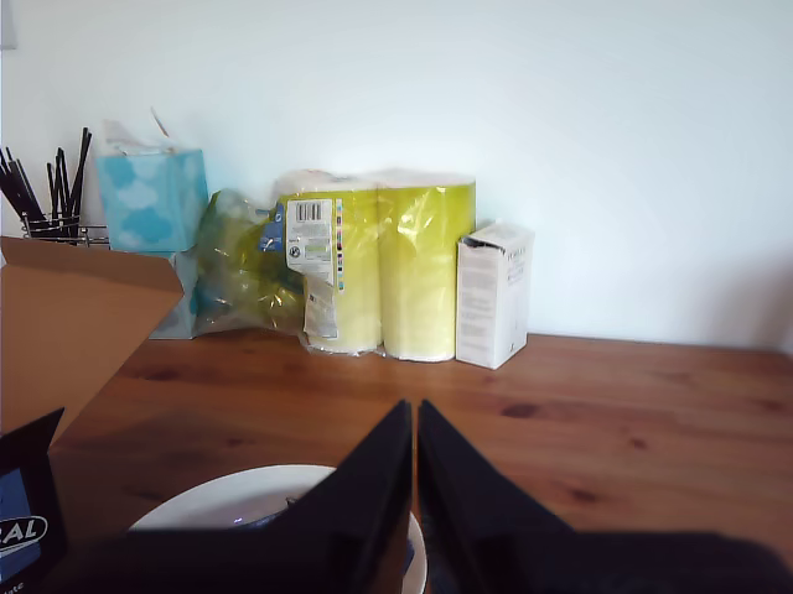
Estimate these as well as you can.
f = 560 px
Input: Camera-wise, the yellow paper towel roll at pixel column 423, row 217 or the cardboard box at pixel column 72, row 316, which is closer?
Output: The cardboard box.
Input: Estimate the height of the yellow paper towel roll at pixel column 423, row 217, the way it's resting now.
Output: 21.1 cm.
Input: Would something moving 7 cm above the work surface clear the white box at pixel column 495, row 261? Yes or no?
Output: No.
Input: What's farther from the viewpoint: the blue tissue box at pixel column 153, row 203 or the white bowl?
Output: The blue tissue box.
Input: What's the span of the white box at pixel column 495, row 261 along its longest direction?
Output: 17.1 cm.
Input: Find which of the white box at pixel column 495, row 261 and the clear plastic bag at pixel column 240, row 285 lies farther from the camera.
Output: The clear plastic bag.
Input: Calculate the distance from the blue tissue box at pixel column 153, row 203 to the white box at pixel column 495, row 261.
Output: 43.2 cm.
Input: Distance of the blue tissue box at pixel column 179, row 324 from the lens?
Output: 75.7 cm.
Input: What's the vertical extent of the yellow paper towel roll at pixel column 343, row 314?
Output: 21.1 cm.
